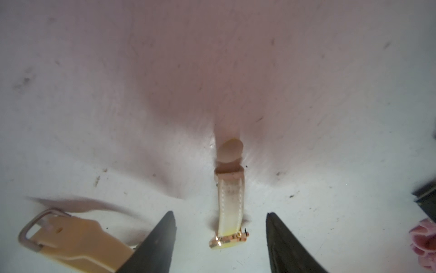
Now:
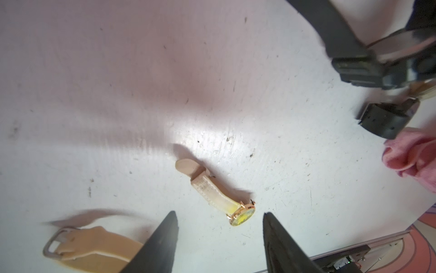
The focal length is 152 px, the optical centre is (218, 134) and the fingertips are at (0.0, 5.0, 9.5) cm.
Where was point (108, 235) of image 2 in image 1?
[102, 236]
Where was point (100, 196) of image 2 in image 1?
[107, 189]
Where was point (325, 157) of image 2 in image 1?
[358, 218]
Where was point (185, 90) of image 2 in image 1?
[266, 105]
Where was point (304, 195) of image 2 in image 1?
[315, 244]
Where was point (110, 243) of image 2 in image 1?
[103, 249]
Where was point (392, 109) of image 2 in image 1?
out of view
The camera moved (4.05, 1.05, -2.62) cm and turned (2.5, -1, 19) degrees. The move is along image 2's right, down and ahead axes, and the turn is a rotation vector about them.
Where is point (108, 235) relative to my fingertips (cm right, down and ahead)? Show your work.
Same point in image 1: (102, 236)
Lens distortion: small
With the camera's turn undone = (102, 236) rotated by (-2.5, 1, -19) degrees = (143, 278)
Shift in y = 278 - 235 = 43 px
Pixels from centre = 278 - 134 = 144 px
Depth = (focal length × move down - pixels from centre × move ahead) / shift = (152 × 1.05 - 144 × (-2.62)) / 43 = (159.6 - (-377.28)) / 43 = 536.88 / 43 = 12.5 cm
Right of the camera ≈ -9.1 cm
Down from the camera ≈ 7.8 cm
Offset = (right, down, depth) - fingertips = (-9.1, 7.8, 12.5) - (0.0, 5.0, 9.5) = (-9.1, 2.8, 3.0) cm
Between the fingers? no
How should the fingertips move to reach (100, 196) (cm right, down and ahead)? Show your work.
Same point in image 1: (107, 189)
Lens distortion: small
With the camera's turn undone = (107, 189) rotated by (-2.5, 1, -19) degrees = (134, 229)
Shift in x = 134 - 100 = 34 px
Pixels from centre = 134 - 218 = -84 px
Depth = (focal length × move right - pixels from centre × move ahead) / shift = (152 × 4.05 - (-84) × (-2.62)) / 34 = (615.6 - 220.08) / 34 = 395.52 / 34 = 11.6 cm
Right of the camera ≈ -9.1 cm
Down from the camera ≈ 4.4 cm
Offset = (right, down, depth) - fingertips = (-9.1, 4.4, 11.6) - (0.0, 5.0, 9.5) = (-9.1, -0.6, 2.1) cm
Between the fingers? no
